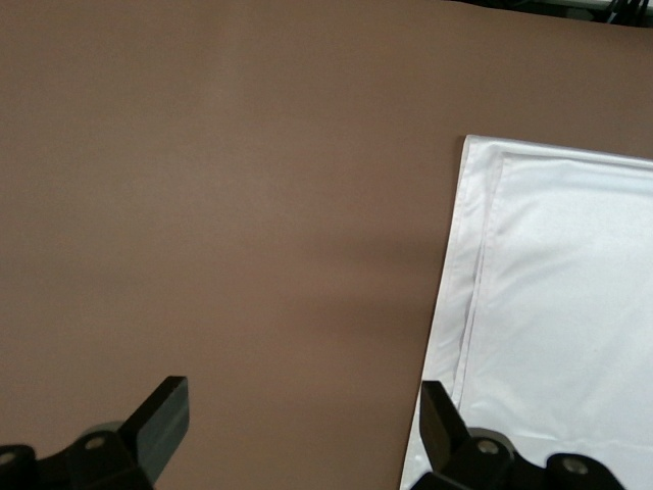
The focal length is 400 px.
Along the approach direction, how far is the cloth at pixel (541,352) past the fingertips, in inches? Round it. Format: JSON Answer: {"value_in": 13}
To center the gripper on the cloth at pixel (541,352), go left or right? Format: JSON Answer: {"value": "right"}
